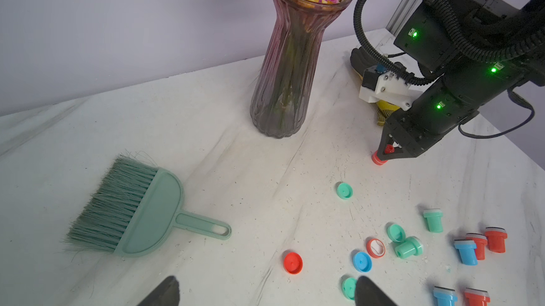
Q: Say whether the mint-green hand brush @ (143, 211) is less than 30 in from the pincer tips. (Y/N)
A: Y
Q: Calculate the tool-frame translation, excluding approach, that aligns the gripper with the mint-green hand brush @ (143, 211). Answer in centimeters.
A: left 17.4 cm and down 9.3 cm
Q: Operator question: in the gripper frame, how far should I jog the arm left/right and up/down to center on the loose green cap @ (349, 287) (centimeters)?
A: right 11.0 cm and down 18.3 cm
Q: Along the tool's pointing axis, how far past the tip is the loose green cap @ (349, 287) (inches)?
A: ~5.1 in
